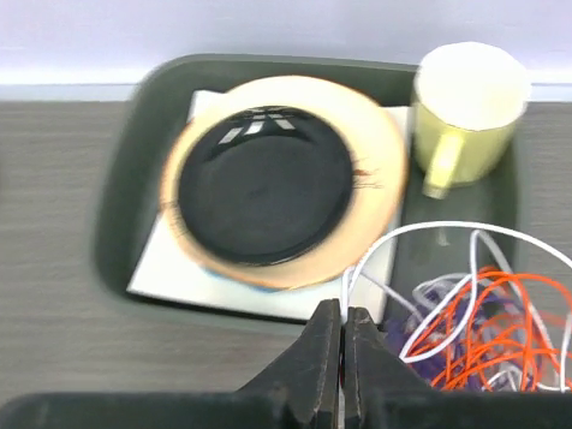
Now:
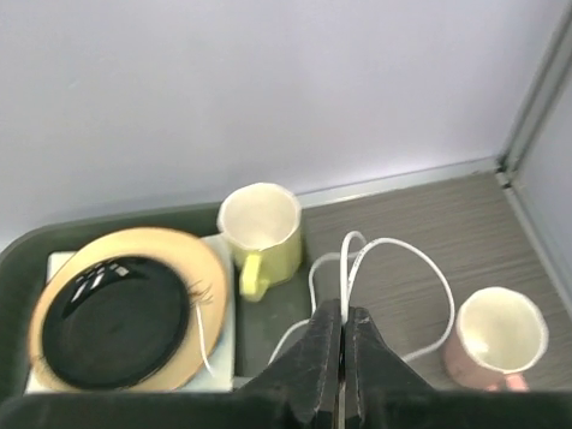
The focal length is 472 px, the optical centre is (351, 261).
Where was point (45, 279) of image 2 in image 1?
[185, 120]
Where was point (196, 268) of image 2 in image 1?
[367, 142]
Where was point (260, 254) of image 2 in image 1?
[463, 136]
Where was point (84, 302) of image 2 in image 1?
[231, 150]
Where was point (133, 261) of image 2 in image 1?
[295, 115]
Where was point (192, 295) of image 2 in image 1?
[357, 172]
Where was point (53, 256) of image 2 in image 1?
[197, 95]
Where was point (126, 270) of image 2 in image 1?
[289, 124]
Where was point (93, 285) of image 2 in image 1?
[246, 132]
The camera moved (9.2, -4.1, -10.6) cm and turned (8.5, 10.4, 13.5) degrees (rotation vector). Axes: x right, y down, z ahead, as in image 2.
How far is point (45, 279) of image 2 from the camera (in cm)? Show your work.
Same point in image 1: (185, 120)
Lens distortion: small
Corrected for the turn = (185, 120) rotated by (-8.5, -10.4, -13.5) degrees = (65, 239)
Disparity in y = 239 − 279 = -40 px
Pixels from centre = 239 − 261 = -22 px
Depth = (focal length × move down − pixels from centre × move ahead) / disparity = (472 × (-4.1) − (-22) × (-10.6)) / (-40) = (-1935.2 − 233.2) / (-40) = -2168.4 / (-40) = 54.2 cm
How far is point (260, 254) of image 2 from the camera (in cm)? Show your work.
Same point in image 1: (463, 136)
Lens distortion: small
Corrected for the turn = (463, 136) rotated by (-8.5, -10.4, -13.5) degrees = (352, 198)
Disparity in x = 352 − 260 = 92 px
Pixels from centre = 352 − 351 = 1 px
Depth = (focal length × move right − pixels from centre × move ahead) / disparity = (472 × 9.2 − 1 × (-10.6)) / 92 = (4342.4 − (-10.6)) / 92 = 4353 / 92 = 47.3 cm
